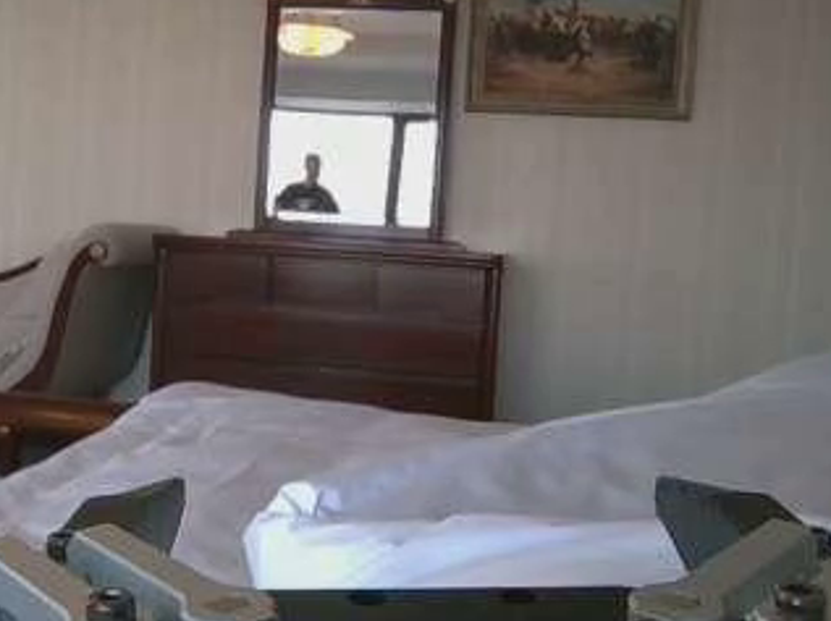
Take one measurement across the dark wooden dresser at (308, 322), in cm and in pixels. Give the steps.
True size ≈ 111.9 cm
Endpoints: (156, 313), (497, 334)
Apparent size = √((497 - 156)² + (334 - 313)²) = 342 px
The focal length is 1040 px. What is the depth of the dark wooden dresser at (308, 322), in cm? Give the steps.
Distance from the camera = focal length · true size / apparent size = 1040 · 111.9 / 342 = 340.3 cm
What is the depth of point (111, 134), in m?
3.92
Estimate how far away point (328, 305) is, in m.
3.35
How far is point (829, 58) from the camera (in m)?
3.54
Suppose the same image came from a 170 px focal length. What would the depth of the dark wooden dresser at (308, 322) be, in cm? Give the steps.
Distance from the camera = focal length · true size / apparent size = 170 · 111.9 / 342 = 55.6 cm
